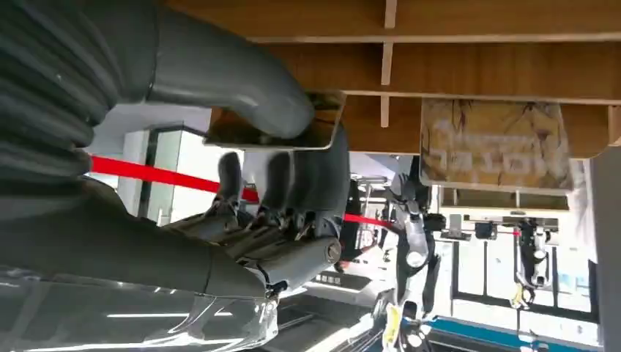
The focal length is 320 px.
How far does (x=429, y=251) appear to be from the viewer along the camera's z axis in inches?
70.18

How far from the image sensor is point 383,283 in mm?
6974

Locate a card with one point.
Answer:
(326, 121)

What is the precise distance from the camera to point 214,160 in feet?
11.924

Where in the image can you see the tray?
(495, 145)

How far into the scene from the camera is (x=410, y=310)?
170.7cm

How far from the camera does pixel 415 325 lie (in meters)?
1.875
